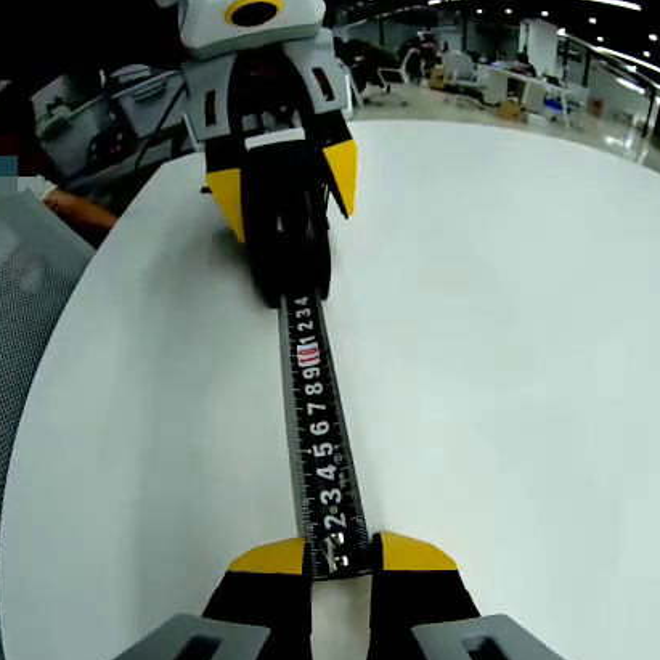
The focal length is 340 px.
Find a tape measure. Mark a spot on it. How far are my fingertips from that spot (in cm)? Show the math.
Where the fingertips would meet: at (355, 524), depth ≈ 12.5 cm
Tape measure: at (328, 501), depth ≈ 12.4 cm
Ahead = object depth - fingertip depth = 12.4 - 12.5 = -0.1 cm
Right of the fingertips ≈ -1.0 cm
Down from the fingertips ≈ -1.1 cm
Distance = √(ahead² + right² + down²) = √((-0.1)² + (-1.0)² + (-1.1)²) = 1.5 cm
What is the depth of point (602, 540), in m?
0.112
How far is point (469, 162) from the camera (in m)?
0.331
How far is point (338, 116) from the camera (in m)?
0.164
